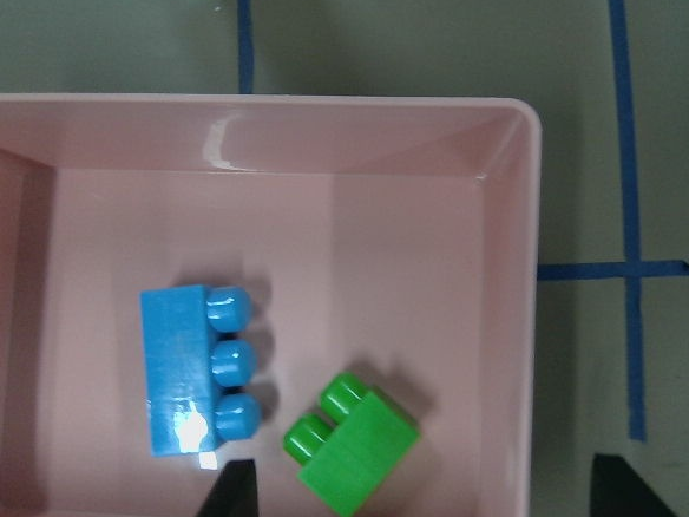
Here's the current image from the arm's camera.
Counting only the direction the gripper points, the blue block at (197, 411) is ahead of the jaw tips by 14.4 cm.
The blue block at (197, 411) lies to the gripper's left.
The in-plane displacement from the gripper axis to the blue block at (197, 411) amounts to 11.5 cm left and 3.6 cm down.
